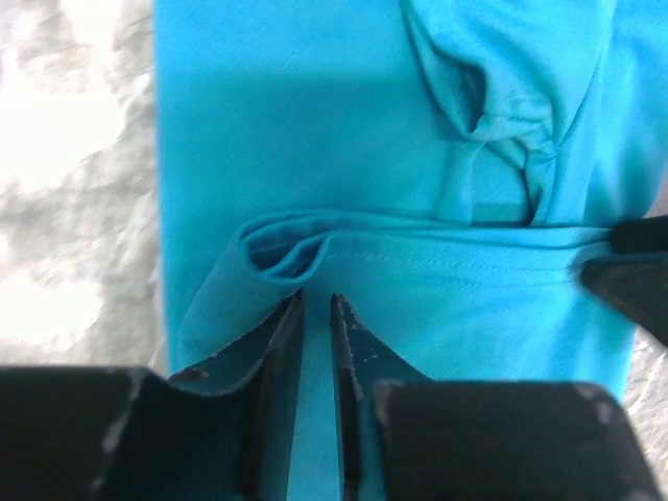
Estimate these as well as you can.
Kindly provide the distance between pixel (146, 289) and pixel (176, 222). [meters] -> 0.026
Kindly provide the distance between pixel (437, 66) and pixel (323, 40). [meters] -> 0.037
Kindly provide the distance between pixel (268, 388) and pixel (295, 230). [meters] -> 0.069
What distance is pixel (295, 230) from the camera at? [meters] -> 0.138
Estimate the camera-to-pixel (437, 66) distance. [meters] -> 0.129
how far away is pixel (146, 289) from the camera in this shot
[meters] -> 0.135
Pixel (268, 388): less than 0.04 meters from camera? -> no
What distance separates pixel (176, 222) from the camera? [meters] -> 0.129
